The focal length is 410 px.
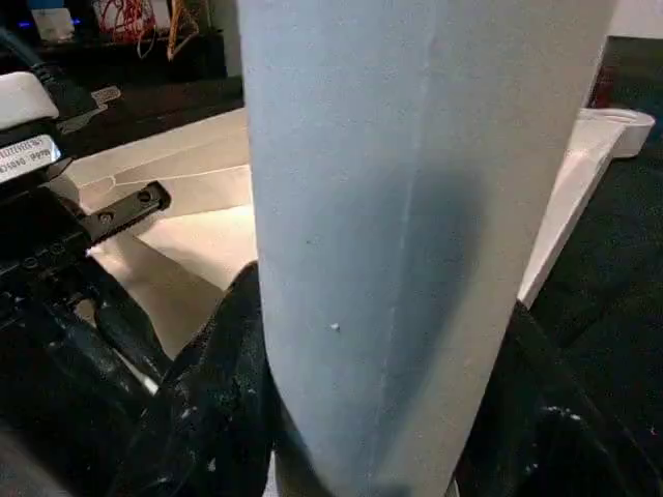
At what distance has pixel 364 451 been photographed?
2.67 inches

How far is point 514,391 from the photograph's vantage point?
0.215 feet

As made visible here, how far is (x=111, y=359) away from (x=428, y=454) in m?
0.153

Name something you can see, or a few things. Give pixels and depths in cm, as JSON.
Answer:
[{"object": "leg", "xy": [414, 207], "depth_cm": 4.8}]

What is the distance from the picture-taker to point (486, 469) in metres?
0.071

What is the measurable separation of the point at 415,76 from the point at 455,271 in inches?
0.97

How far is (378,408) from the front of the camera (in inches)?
2.48

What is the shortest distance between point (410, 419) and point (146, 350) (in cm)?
15.1

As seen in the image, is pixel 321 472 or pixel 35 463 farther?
pixel 35 463

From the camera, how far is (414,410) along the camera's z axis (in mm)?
64

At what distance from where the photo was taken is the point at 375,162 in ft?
0.153

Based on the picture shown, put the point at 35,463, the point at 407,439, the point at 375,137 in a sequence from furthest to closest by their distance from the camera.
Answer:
the point at 35,463, the point at 407,439, the point at 375,137

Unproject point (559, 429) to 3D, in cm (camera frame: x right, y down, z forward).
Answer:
(3.3, 2.5, 5.8)

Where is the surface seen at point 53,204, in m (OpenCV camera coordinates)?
(-0.118, -0.021, 0.174)

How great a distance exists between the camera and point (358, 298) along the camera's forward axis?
0.179 ft

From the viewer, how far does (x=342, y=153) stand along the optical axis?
1.85 inches
